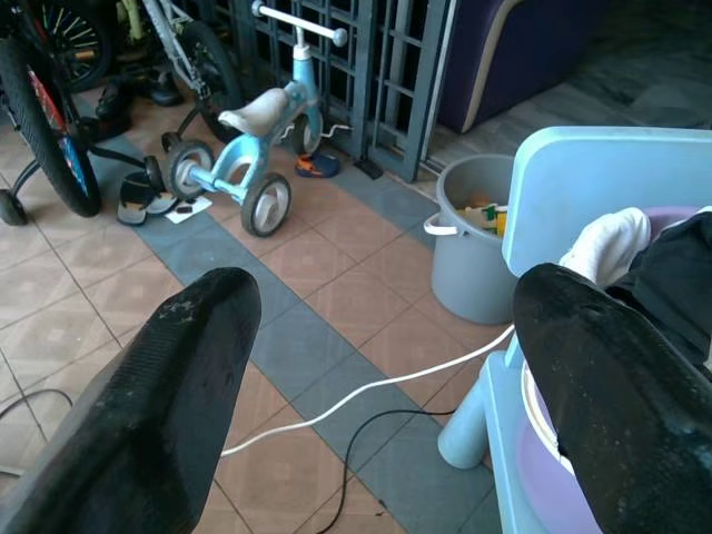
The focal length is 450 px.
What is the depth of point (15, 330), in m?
1.004
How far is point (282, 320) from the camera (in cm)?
106.7
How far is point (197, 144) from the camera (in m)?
1.279
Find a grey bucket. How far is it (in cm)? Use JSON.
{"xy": [473, 238], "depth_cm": 91.4}
